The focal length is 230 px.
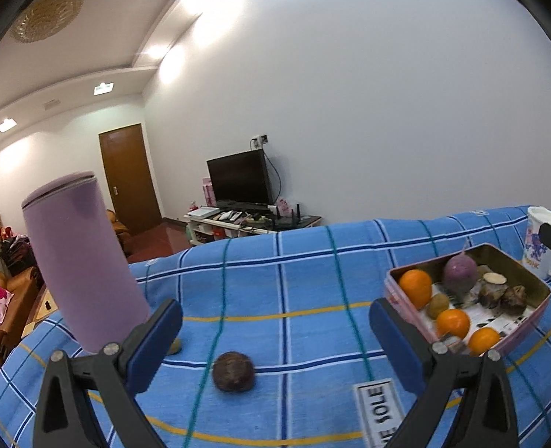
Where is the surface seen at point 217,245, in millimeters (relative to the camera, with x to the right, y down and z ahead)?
(-92, 33, 348)

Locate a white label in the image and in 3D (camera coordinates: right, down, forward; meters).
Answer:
[380,414], at (0.082, 0.145, 0.113)

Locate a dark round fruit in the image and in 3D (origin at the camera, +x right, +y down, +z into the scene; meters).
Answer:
(232, 371), at (-0.037, 0.127, 0.163)

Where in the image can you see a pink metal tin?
(532, 317)

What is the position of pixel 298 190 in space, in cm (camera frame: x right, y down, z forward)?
(17.5, -25.1, 168.7)

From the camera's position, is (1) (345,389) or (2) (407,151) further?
(2) (407,151)

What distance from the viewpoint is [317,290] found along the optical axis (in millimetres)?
276

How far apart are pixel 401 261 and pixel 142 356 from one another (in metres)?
0.308

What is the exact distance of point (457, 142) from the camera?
833 mm

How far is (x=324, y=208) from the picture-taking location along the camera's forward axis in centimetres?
158.5

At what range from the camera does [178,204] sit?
11.036 ft

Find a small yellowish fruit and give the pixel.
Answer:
(176, 346)

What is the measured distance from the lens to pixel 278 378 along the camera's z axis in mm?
172

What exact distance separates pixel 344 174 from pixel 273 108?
755 mm

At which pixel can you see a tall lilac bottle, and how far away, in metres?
(80, 256), 0.181 metres

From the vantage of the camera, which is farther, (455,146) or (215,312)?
(455,146)

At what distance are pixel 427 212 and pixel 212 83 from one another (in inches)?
87.22

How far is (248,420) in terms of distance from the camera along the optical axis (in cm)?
13.0

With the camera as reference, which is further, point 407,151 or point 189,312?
point 407,151

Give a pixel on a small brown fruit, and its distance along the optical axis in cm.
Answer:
[438,303], 18.7 cm

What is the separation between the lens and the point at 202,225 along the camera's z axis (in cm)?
224.9

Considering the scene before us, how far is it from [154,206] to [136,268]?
417.2cm

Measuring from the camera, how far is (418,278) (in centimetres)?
20.7
